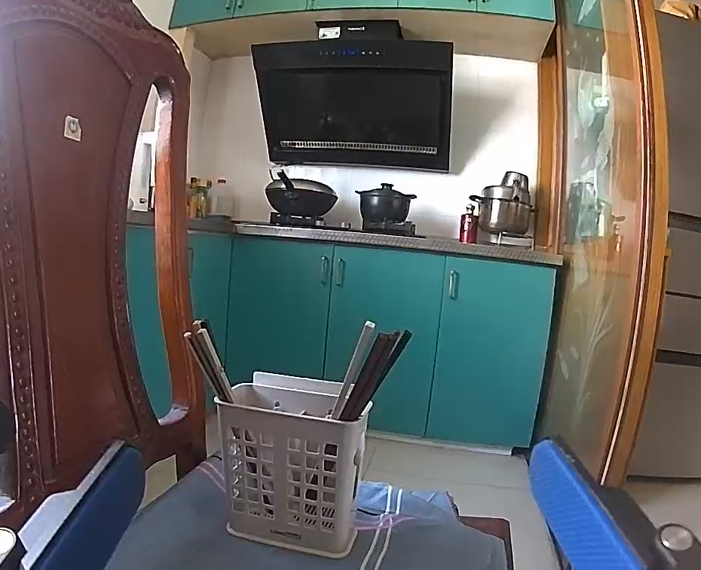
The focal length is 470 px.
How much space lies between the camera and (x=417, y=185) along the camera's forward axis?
2.180 meters

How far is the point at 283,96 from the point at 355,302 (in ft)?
3.437

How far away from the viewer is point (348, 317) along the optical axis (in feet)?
5.744

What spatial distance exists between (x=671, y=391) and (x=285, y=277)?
1.529 m

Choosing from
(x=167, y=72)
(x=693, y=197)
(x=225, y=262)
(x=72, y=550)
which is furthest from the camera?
(x=225, y=262)

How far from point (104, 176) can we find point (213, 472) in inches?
13.97

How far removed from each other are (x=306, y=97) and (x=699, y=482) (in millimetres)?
2392

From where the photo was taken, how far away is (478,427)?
1.669 meters

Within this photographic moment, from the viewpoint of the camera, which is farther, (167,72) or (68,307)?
(167,72)

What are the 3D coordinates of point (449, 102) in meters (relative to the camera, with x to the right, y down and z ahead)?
(0.436, -0.804, 1.910)

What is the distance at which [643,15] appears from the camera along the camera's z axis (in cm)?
80.6

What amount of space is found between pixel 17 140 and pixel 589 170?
59.59 inches

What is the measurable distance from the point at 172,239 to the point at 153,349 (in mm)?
960

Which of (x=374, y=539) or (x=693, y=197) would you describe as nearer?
(x=374, y=539)

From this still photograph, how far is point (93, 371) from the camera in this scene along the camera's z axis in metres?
0.383

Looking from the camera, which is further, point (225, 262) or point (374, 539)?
point (225, 262)

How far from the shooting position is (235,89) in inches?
91.54

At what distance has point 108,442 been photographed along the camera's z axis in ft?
1.256

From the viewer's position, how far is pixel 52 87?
334 mm

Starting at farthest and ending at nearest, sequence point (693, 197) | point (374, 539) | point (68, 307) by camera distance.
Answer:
point (693, 197)
point (374, 539)
point (68, 307)

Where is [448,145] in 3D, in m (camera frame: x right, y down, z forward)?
(0.447, -0.644, 2.040)

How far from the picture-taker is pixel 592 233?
1297mm

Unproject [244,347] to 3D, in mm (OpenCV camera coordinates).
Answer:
(-428, 249, 1839)
